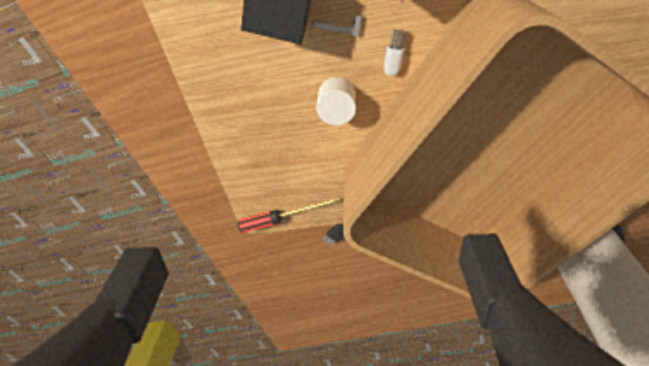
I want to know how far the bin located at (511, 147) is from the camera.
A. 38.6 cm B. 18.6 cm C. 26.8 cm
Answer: A
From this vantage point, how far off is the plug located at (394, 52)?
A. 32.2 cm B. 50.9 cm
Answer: A
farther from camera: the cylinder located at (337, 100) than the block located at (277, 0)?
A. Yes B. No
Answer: A
